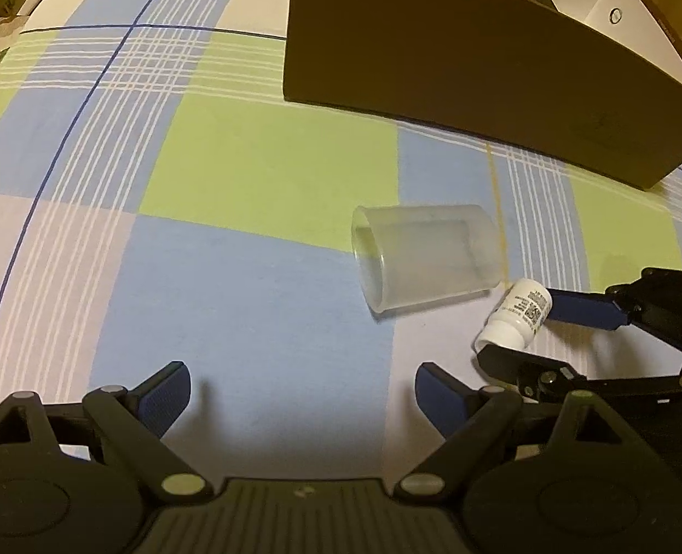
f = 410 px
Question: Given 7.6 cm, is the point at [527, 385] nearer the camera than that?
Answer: No.

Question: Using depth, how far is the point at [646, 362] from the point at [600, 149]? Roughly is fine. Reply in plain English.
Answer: A string stretched from the point at [646, 362] to the point at [600, 149] would measure 17 cm.

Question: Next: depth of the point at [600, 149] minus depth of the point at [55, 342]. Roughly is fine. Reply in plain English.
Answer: The point at [600, 149] is farther from the camera than the point at [55, 342] by 9 cm.

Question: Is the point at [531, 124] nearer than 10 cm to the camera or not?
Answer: No.

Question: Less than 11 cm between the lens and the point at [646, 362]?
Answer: No.

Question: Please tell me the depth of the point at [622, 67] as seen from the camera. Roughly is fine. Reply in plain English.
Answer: The depth of the point at [622, 67] is 18 cm.

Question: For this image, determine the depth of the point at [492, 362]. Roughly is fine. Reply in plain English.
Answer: As far as I can tell, the point at [492, 362] is 19 cm from the camera.

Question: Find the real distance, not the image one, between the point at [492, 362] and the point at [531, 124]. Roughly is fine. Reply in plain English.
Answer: The straight-line distance between the point at [492, 362] and the point at [531, 124] is 17 cm.

